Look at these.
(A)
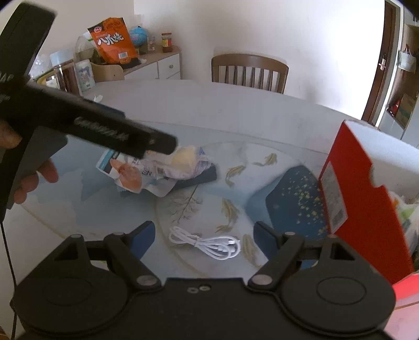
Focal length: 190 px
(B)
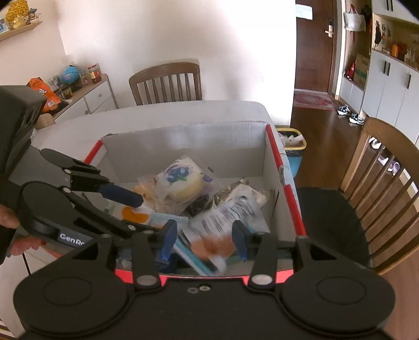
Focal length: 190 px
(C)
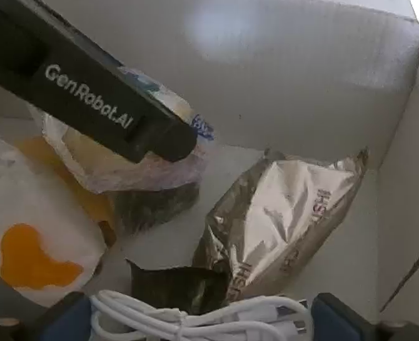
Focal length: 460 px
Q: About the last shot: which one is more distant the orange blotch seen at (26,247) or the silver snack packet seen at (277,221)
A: the silver snack packet
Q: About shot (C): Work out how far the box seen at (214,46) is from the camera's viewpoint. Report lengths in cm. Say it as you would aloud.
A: twenty-five centimetres
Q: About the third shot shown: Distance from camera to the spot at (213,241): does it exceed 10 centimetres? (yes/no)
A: yes
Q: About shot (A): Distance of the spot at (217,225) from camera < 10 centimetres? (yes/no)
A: no
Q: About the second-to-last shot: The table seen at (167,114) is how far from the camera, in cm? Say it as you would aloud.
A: fifty-seven centimetres
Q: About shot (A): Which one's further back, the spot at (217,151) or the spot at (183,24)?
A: the spot at (183,24)
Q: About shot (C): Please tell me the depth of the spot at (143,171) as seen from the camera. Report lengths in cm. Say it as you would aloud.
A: twenty centimetres
